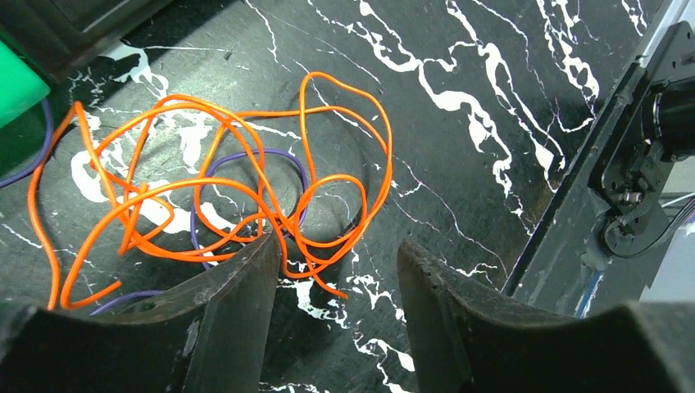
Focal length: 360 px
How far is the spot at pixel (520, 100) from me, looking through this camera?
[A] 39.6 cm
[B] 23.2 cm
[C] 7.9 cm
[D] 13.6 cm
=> [B] 23.2 cm
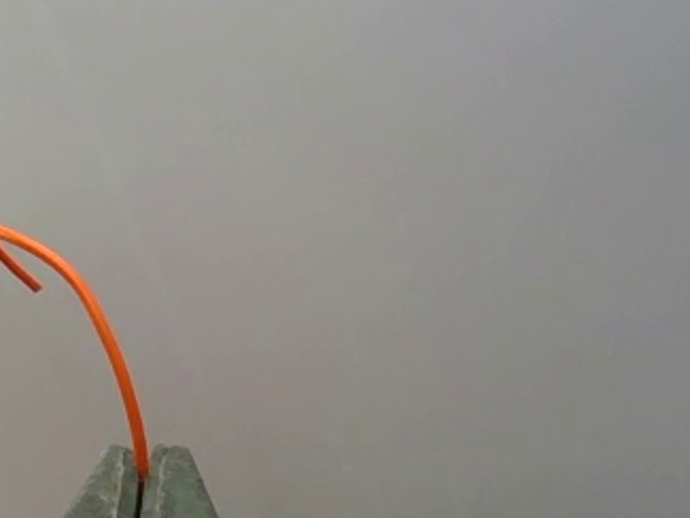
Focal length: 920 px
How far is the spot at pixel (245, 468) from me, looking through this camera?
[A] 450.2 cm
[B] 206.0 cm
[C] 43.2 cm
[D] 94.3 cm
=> [D] 94.3 cm
